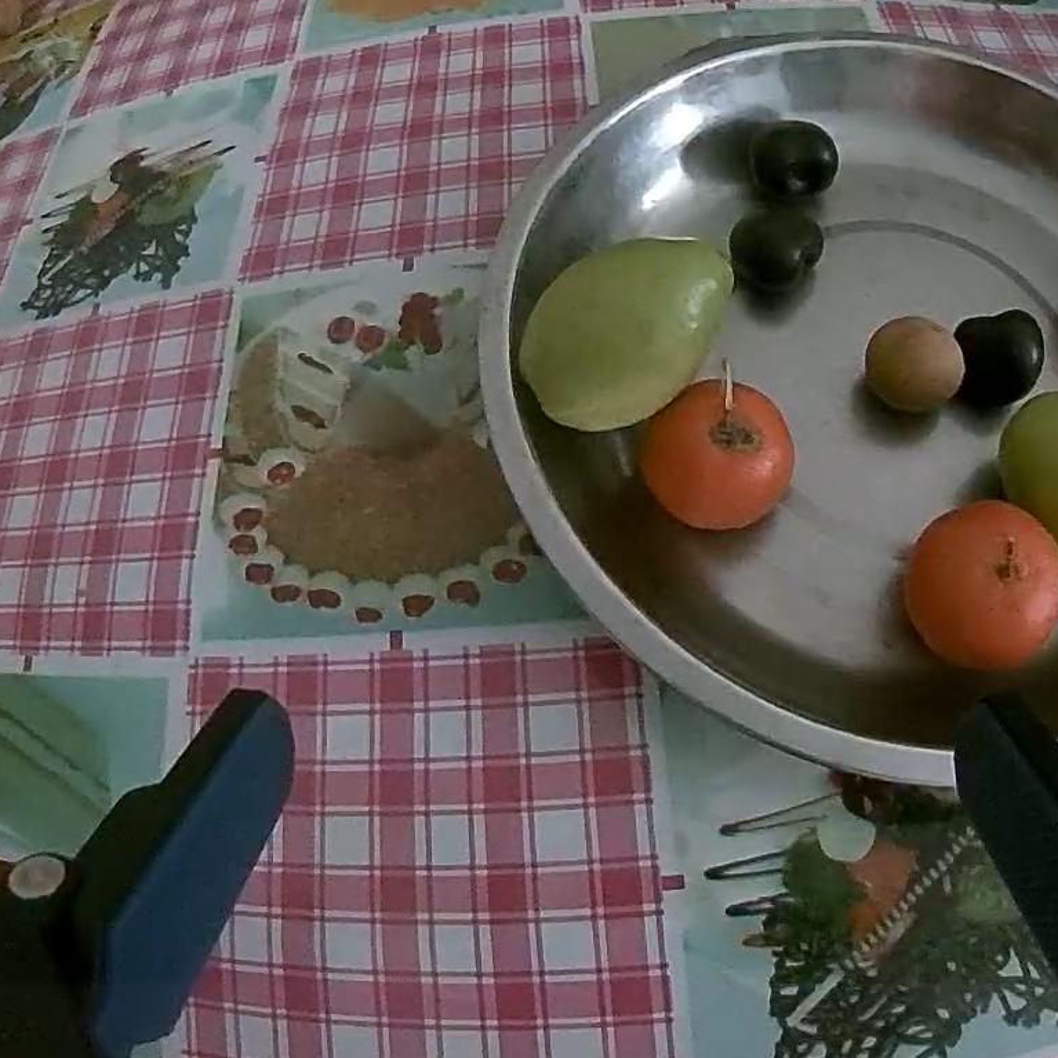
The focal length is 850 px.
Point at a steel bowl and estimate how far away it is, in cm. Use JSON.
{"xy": [978, 191], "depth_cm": 25.9}
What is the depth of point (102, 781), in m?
0.190
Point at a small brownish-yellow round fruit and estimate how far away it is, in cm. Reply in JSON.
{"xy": [916, 366], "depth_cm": 21.0}
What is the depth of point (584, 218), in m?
0.237
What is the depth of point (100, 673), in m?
0.204
